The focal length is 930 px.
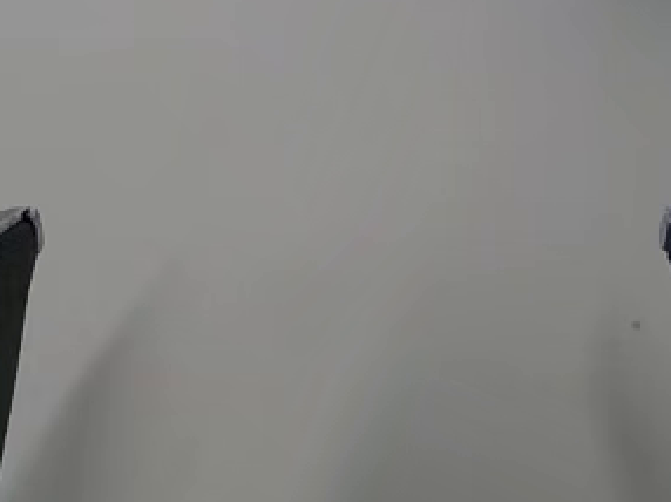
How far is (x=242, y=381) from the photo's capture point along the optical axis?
0.450 ft

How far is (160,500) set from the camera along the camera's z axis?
12.4cm

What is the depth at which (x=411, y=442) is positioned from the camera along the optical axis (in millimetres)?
129

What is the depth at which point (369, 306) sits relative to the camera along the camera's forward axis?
147 millimetres

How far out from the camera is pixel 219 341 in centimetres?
14.2

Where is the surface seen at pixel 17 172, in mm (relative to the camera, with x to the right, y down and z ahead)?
(-60, -15, 172)

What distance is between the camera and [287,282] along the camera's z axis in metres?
0.151

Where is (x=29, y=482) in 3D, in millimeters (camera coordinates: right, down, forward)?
(-41, 31, 126)

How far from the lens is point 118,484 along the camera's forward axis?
12.5 cm

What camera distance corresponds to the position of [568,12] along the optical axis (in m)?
0.215

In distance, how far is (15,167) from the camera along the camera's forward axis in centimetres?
17.3
